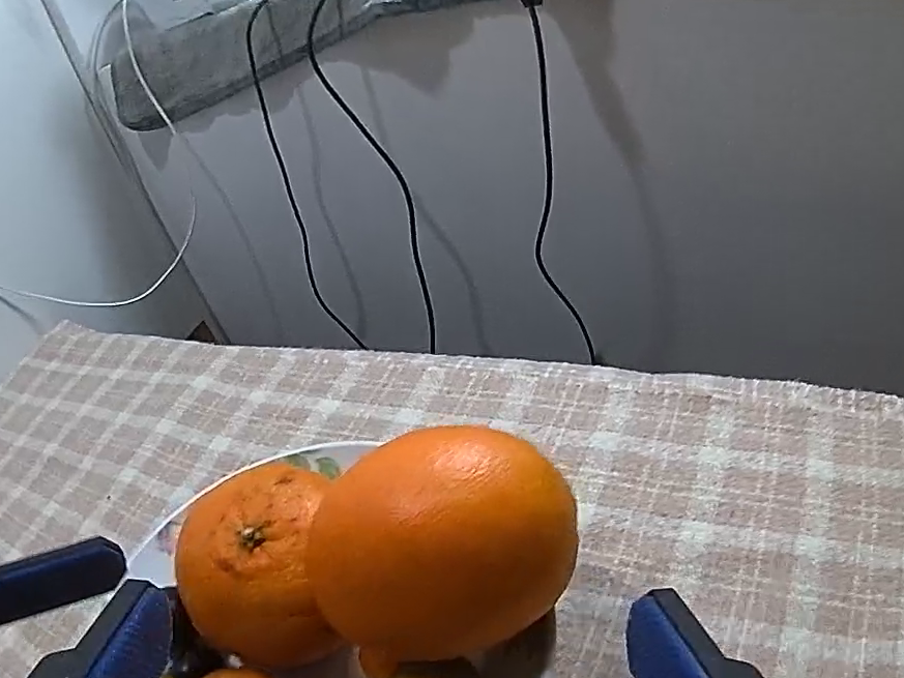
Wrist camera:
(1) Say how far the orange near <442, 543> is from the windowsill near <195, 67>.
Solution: Around 18.9 in.
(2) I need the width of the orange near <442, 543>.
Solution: Around 2.8 in.
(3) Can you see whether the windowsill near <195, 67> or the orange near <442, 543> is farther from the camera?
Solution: The windowsill.
